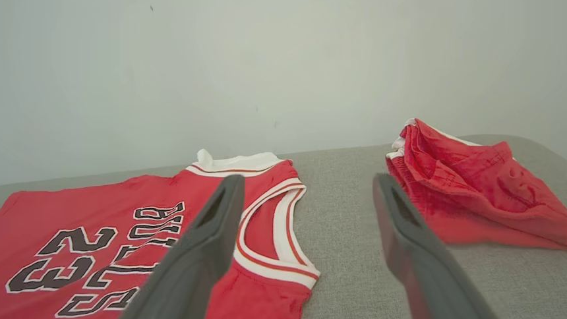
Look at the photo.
From the look of it, the spot at pixel (429, 35) is 539 millimeters from the camera.
Taking depth into account, the spot at pixel (44, 197) and the spot at pixel (391, 107) are 571 millimeters apart.
Checking the spot at pixel (44, 197) against the spot at pixel (391, 107), the farther from the camera turns out to be the spot at pixel (391, 107).
Taking depth into account, the spot at pixel (102, 171) and the spot at pixel (349, 201) are 597 millimeters apart.
In camera coordinates, the spot at pixel (24, 258) has a depth of 352 millimeters.
Out of the spot at pixel (552, 252) and the spot at pixel (349, 201), closest to the camera is the spot at pixel (552, 252).
The direct distance between the spot at pixel (24, 258) and the spot at pixel (552, 252) works out to 506 millimeters.
